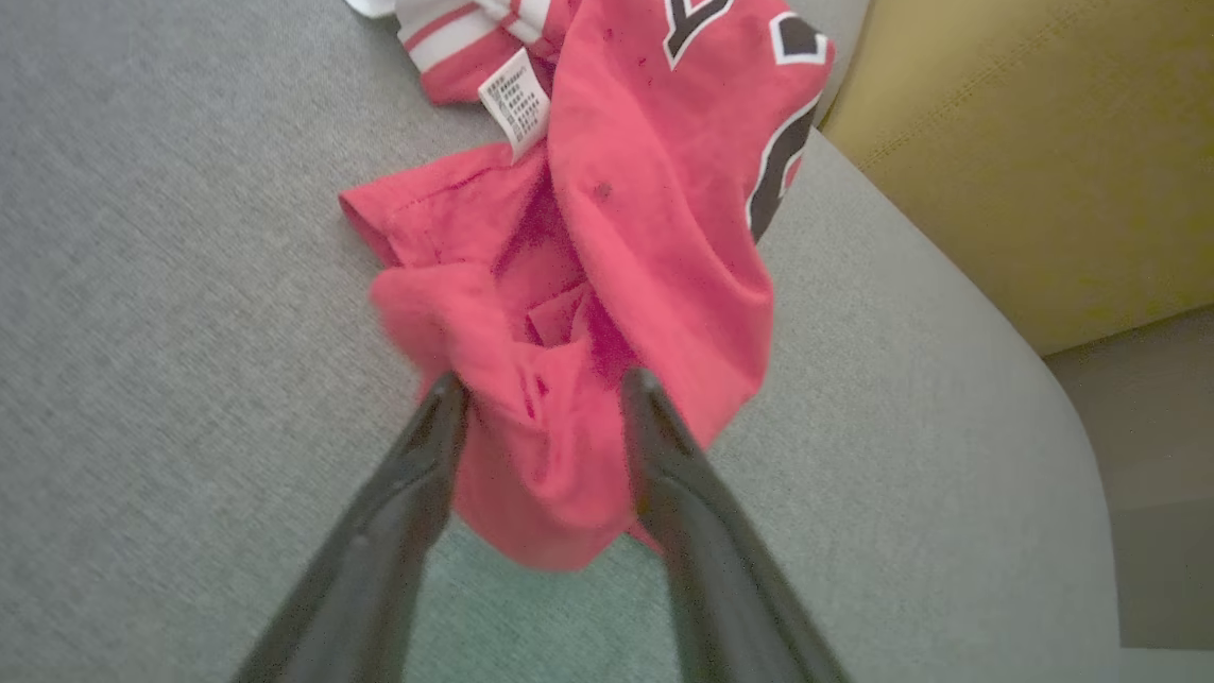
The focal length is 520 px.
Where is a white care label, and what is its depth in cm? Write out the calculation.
Location: (516, 99)
Endpoints: (493, 119), (543, 89)
Apparent size = sqrt((543 - 493)^2 + (119 - 89)^2) = 58 px
Actual size: about 2.1 cm
Depth = focal length * actual size / apparent size = 520 * 2.1 / 58 = 18.8 cm
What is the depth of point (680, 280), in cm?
15.4
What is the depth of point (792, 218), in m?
0.28
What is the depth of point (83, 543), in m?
0.13
